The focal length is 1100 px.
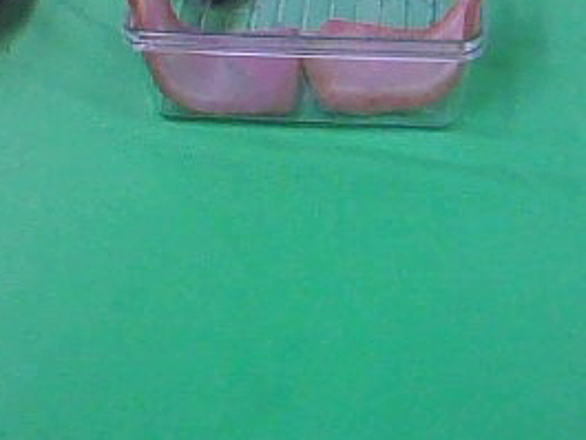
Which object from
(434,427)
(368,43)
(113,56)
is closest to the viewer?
(434,427)

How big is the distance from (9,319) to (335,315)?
0.378 ft

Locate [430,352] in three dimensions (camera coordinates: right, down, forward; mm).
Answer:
(46, 45, 373)

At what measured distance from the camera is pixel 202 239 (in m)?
0.41

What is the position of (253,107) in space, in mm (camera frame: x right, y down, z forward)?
(-16, -44, 431)

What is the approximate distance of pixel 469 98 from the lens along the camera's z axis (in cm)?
44.2

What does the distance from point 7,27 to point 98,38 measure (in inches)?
1.63

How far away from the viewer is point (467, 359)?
1.216 feet

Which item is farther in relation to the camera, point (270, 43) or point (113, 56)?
point (113, 56)

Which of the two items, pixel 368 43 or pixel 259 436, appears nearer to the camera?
pixel 259 436

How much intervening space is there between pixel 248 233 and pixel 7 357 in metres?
0.10

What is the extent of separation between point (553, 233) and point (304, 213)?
0.09 metres

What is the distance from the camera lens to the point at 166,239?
1.333 ft

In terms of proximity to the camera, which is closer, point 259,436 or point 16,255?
point 259,436

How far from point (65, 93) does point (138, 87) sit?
1.18 inches

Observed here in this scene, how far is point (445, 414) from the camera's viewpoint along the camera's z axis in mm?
359

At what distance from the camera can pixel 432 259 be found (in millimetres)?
396

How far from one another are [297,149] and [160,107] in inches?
2.31

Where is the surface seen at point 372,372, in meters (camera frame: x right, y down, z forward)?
(0.027, 0.051, 0.369)

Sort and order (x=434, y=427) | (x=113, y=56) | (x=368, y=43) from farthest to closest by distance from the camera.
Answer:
(x=113, y=56), (x=368, y=43), (x=434, y=427)

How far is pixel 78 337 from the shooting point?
0.38 metres

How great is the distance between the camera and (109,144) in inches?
17.15

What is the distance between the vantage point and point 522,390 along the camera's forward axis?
36.3cm
